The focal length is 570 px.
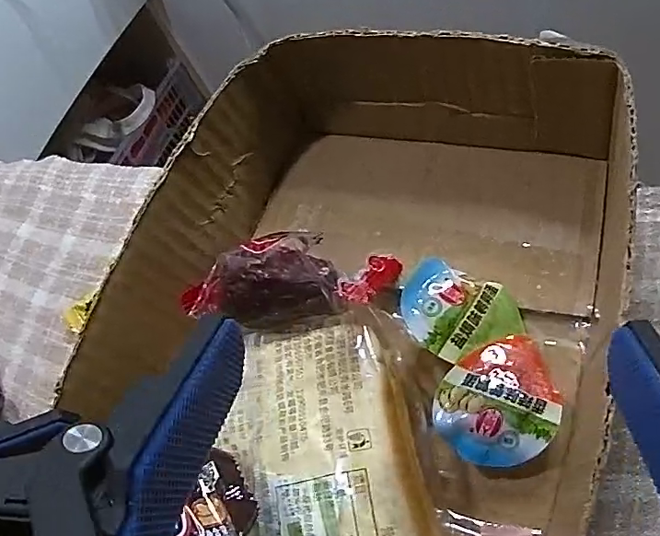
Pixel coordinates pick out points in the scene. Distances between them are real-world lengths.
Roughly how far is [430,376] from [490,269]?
0.185ft

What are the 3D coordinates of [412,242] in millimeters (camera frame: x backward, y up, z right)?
(-233, 10, 34)

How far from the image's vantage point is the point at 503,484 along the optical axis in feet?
0.585

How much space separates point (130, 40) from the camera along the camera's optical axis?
79.9 centimetres

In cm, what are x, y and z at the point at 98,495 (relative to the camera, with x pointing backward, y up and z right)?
(-7.5, -3.4, -3.5)

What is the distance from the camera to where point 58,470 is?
74mm

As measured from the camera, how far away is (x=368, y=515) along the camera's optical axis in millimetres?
156

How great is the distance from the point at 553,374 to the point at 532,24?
0.501 m

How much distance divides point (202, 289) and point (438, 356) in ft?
0.292

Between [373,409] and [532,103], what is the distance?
0.442 ft

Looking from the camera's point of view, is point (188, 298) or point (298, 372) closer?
point (298, 372)

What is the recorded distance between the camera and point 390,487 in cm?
15.9

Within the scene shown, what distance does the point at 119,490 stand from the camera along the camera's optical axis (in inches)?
2.96

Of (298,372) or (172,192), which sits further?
(172,192)

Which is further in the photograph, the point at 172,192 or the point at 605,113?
the point at 172,192

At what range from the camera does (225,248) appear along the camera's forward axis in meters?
0.251

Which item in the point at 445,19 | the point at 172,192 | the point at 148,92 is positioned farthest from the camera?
the point at 148,92

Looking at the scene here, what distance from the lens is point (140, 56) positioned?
2.667ft

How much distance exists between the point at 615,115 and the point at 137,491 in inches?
7.77

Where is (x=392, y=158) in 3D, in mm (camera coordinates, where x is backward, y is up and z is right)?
(-257, 50, 29)

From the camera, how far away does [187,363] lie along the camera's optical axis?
101mm

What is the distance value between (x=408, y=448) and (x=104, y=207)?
0.237 meters

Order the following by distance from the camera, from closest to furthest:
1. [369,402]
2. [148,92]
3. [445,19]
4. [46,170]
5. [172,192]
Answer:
[369,402]
[172,192]
[46,170]
[445,19]
[148,92]
